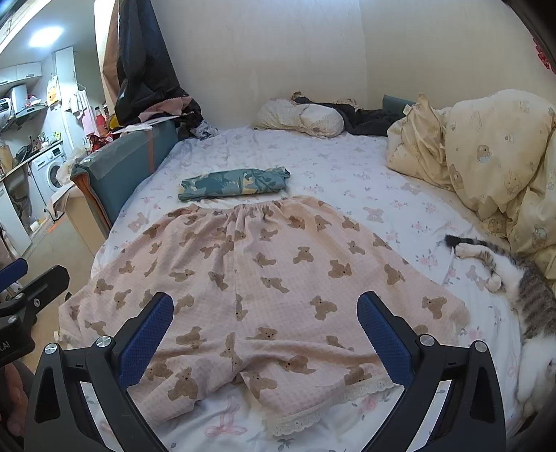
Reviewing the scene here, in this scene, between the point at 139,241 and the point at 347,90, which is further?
the point at 347,90

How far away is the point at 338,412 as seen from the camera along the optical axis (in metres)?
0.189

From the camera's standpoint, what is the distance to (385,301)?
316 mm

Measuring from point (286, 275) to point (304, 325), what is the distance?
0.348 ft

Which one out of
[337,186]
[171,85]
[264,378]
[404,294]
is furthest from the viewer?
[171,85]

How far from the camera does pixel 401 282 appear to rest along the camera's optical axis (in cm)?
32.8

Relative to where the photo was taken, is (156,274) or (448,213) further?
(448,213)

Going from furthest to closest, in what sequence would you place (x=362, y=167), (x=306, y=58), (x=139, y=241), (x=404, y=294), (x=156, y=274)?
(x=306, y=58)
(x=362, y=167)
(x=139, y=241)
(x=156, y=274)
(x=404, y=294)

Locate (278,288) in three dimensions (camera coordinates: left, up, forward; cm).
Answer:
(-0.1, -10.4, 36.4)

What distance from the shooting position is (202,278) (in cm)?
37.9

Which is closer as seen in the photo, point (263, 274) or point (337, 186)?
point (263, 274)

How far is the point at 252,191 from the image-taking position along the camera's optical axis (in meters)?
0.601

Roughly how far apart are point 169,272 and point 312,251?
28.3 centimetres

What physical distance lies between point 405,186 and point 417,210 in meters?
0.137

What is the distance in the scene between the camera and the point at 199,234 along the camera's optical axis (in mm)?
463

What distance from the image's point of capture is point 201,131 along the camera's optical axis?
1.262 m

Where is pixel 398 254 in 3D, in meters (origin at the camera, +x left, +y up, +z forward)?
(-0.239, -0.055, 0.392)

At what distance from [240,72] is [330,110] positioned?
2.417 ft

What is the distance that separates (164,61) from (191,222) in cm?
121.9

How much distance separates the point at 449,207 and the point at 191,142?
131.8 cm

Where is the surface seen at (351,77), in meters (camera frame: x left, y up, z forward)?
(-0.607, 1.194, 1.433)

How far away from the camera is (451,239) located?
0.386 meters

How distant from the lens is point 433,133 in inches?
22.09
